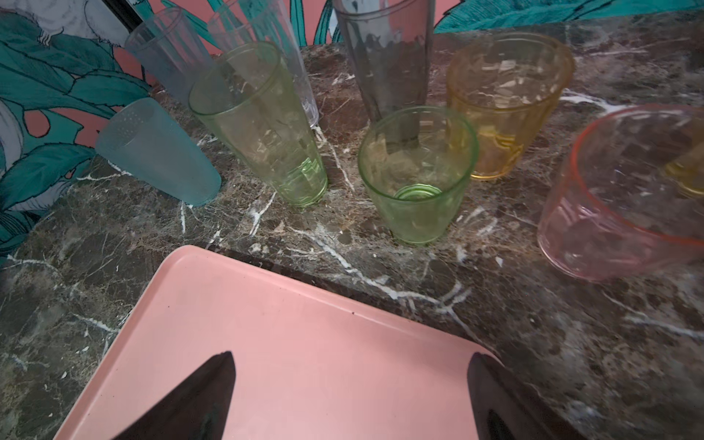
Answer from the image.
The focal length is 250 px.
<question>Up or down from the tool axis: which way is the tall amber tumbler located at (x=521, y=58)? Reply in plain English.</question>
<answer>In gripper coordinates, pointing straight at the tall amber tumbler located at (x=521, y=58) requires the gripper to move up.</answer>
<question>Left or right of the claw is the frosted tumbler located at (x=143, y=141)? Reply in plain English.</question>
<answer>Relative to my fingers, the frosted tumbler located at (x=143, y=141) is on my left.</answer>
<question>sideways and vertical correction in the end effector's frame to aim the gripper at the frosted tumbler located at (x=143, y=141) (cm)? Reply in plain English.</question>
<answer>Aligning the claw with the frosted tumbler located at (x=143, y=141) in the gripper's own frame takes 21.2 cm to the left and 4.6 cm up.</answer>
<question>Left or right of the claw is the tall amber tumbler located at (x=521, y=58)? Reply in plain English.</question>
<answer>Relative to my fingers, the tall amber tumbler located at (x=521, y=58) is on my right.</answer>
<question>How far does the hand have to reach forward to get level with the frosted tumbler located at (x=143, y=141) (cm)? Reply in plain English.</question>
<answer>The frosted tumbler located at (x=143, y=141) lies ahead of the gripper tips, along the gripper axis, by 20.9 cm.</answer>
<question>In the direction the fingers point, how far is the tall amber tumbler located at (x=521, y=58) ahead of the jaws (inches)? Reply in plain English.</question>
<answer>Measured along the approach axis, the fingertips are short of the tall amber tumbler located at (x=521, y=58) by 6.6 in.</answer>
